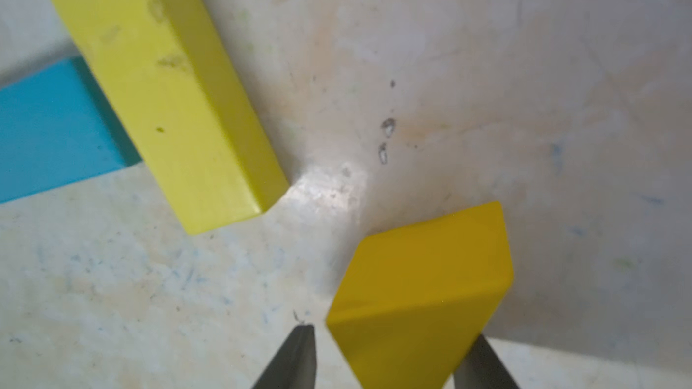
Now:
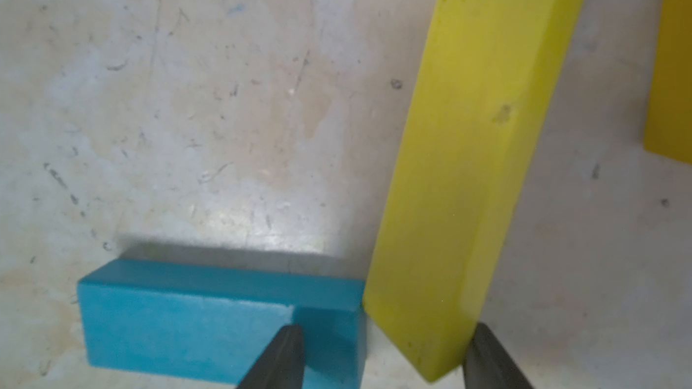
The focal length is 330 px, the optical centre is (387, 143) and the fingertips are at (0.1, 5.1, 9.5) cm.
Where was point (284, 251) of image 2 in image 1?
[42, 51]
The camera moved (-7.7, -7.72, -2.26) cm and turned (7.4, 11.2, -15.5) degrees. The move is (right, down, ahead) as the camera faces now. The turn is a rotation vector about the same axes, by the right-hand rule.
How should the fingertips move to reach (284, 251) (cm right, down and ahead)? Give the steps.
Same point in image 1: (42, 51)
Lens distortion: small
With the camera's turn undone = (42, 51) rotated by (-7.4, -11.2, 15.5) degrees = (-59, -38)
Parallax in x = -59 - 284 = -343 px
Pixels from centre = -59 - 387 = -446 px
Depth = (focal length · move right - pixels from centre · move ahead) / parallax = (330 · (-7.7) - (-446) · (-2.26)) / (-343) = (-2541 - 1007.96) / (-343) = -3548.96 / (-343) = 10.3 cm
Right of the camera ≈ -3.2 cm
Down from the camera ≈ 3.1 cm
From the fingertips = (right, down, depth) - fingertips = (-3.2, 3.1, 10.3) - (0.1, 5.1, 9.5) = (-3.3, -2.0, 0.8) cm
If I closed now, would that point be between the fingertips? no
